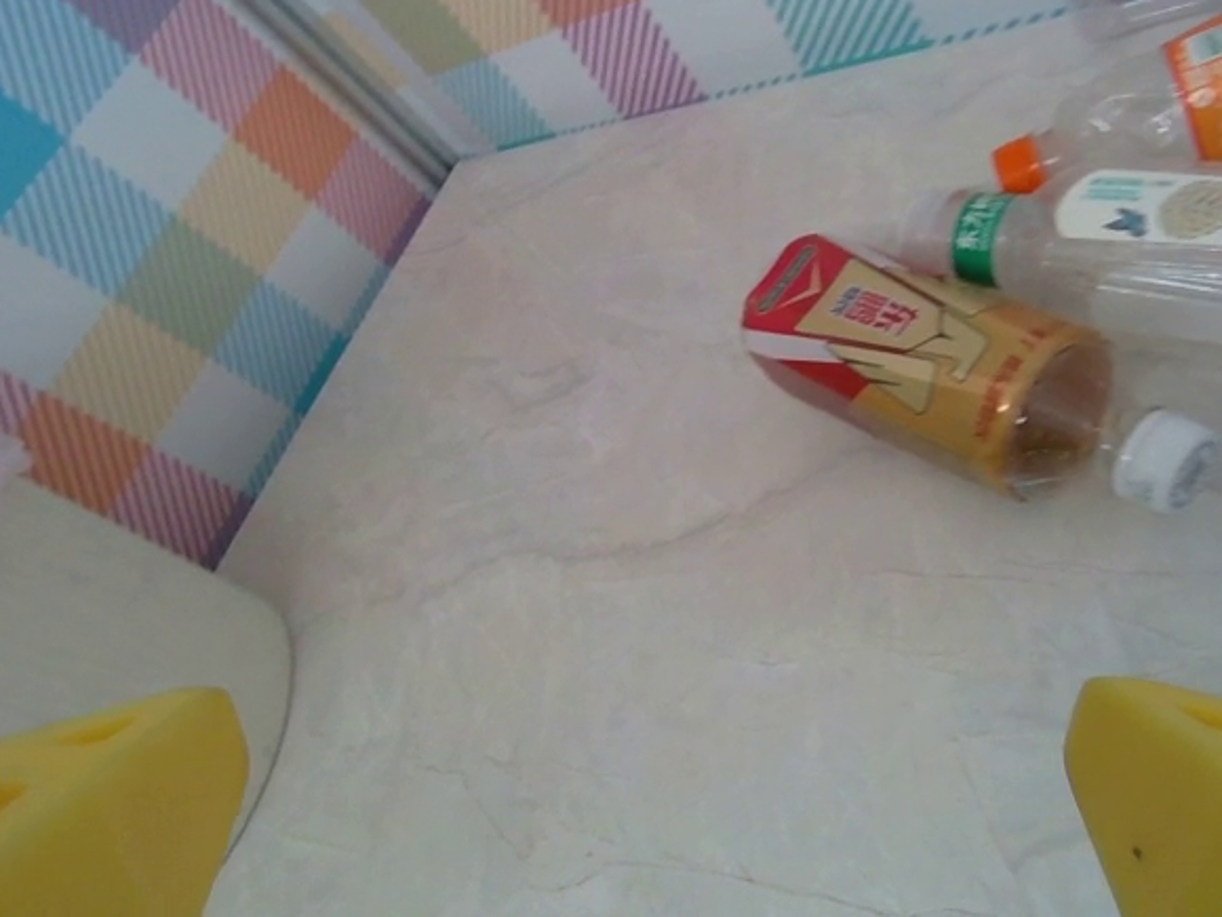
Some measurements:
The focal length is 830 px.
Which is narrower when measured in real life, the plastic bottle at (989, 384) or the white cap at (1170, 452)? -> The white cap.
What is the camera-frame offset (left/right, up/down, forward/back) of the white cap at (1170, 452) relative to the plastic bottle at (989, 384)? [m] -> 0.04 metres right, then 0.02 metres down, then 0.03 metres back.
